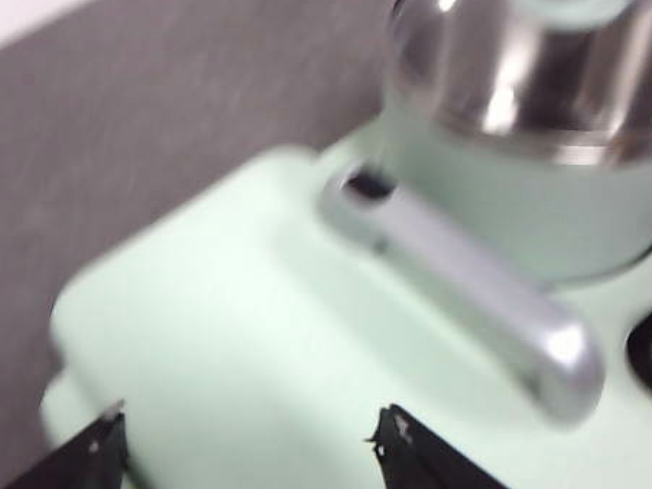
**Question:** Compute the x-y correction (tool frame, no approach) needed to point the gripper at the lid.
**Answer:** Slide 12.2 centimetres to the right and 7.8 centimetres up.

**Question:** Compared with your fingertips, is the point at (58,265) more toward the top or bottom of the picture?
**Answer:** The point at (58,265) is nearer the top of the picture than the fingertips.

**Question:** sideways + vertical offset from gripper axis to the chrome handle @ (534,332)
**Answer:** In the tool frame, pointing the fingers straight at the chrome handle @ (534,332) calls for a shift of 10.2 centimetres to the right and 3.2 centimetres down.

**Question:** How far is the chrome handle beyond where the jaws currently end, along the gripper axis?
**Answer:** About 10.1 centimetres along the axis.

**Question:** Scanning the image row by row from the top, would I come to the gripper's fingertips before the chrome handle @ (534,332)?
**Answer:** No.

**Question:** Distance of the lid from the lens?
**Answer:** Somewhere near 28.5 centimetres.

